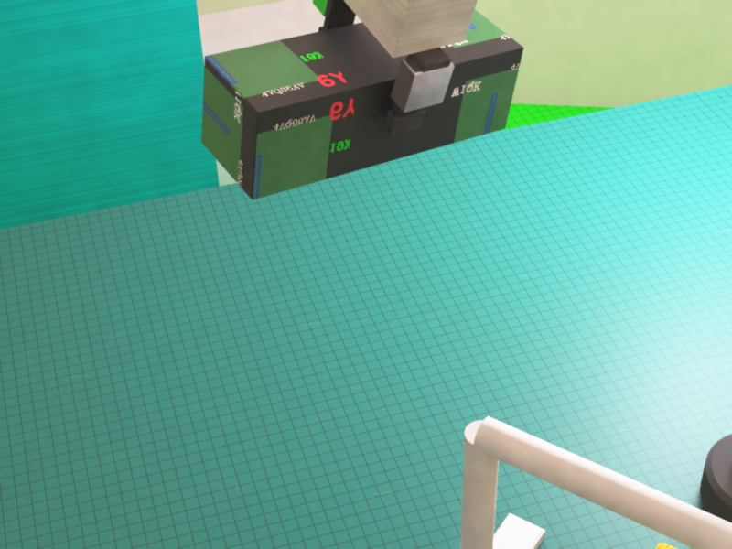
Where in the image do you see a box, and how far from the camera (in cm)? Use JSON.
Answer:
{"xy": [342, 104], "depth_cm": 76.9}

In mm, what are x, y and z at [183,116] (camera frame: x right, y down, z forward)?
(-250, -216, 1687)

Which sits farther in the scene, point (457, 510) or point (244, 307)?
point (244, 307)

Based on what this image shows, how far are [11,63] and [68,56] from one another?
0.234 feet

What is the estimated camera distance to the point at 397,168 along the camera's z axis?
1289 millimetres

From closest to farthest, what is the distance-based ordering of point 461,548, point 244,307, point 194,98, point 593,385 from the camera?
point 461,548
point 593,385
point 244,307
point 194,98

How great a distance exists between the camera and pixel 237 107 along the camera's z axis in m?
0.76

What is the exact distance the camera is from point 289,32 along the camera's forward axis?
251.1 centimetres

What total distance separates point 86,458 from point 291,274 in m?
0.28

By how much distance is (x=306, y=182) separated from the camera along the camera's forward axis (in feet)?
2.60

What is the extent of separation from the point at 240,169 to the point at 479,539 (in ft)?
0.94

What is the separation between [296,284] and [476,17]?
14.78 inches

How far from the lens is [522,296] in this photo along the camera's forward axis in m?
1.13

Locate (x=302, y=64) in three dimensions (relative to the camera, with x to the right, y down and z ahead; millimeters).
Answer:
(-40, -133, 781)

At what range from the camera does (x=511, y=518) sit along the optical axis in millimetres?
915

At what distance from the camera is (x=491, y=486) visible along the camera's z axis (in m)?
0.78

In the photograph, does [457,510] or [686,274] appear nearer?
[457,510]

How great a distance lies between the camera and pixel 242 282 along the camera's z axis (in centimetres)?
115.3
